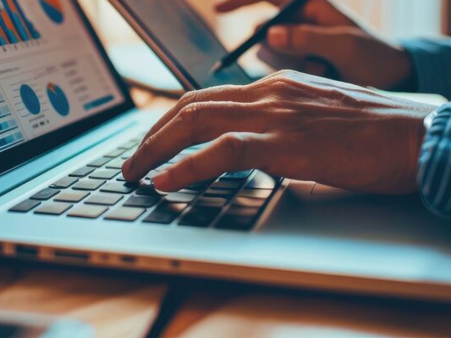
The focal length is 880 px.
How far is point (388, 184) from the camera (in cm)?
38.2
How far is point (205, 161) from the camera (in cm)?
37.1
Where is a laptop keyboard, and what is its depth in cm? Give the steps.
Position in the image: (153, 203)
Opposite edges: (12, 208), (271, 198)
Size in the image = √((271 - 12)² + (208 - 198)²) = 259 px
True size ≈ 11.2 cm
Depth = focal length · true size / size in the image = 880 · 11.2 / 259 = 38.1 cm
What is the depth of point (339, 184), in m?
0.38
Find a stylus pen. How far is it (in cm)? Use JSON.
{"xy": [274, 21], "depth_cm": 62.6}
